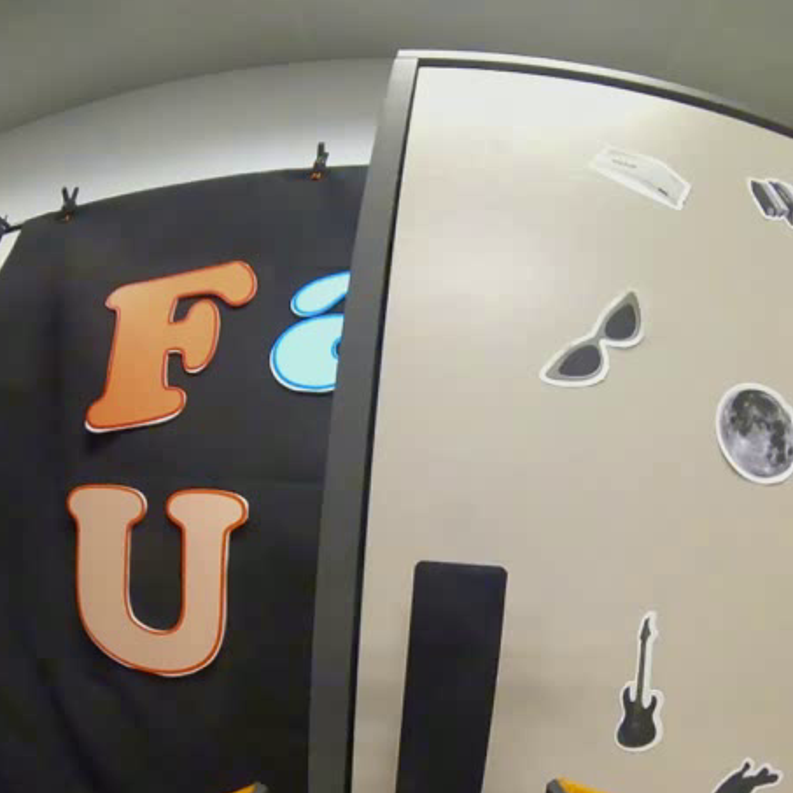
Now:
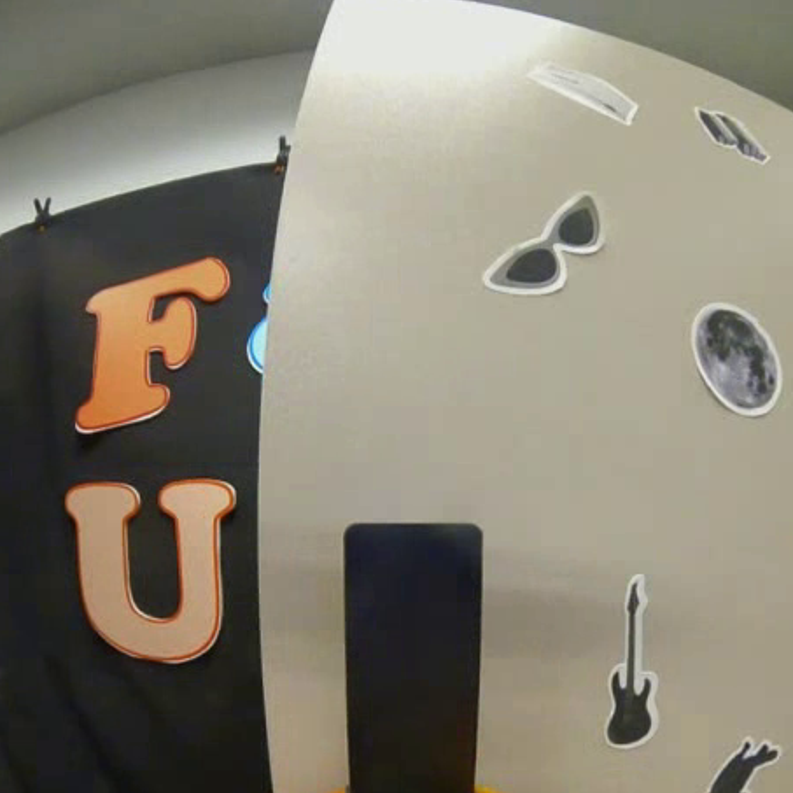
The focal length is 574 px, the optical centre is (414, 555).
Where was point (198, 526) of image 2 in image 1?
[207, 538]
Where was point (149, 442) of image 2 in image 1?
[161, 446]
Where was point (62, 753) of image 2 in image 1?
[44, 758]
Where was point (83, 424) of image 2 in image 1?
[93, 423]
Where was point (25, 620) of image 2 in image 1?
[17, 620]
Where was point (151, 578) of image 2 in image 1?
[152, 588]
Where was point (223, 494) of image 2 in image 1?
[235, 507]
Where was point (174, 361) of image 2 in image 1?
[193, 365]
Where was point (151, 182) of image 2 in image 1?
[183, 180]
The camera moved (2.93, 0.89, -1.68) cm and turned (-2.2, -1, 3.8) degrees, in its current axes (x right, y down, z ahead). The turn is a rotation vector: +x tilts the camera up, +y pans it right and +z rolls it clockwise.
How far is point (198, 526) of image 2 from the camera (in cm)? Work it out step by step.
In image 1: (207, 538)
Lens distortion: too large to triangulate
Depth by eye ≈ 76.1 cm
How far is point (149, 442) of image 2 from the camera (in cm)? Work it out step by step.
In image 1: (161, 446)
Lens distortion: too large to triangulate
Depth by eye ≈ 78.1 cm
